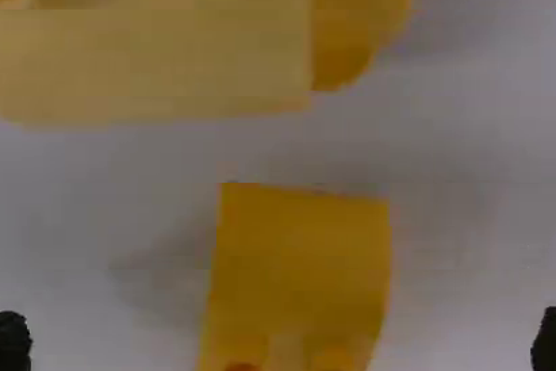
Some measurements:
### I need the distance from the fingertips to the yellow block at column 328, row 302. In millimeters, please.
11mm

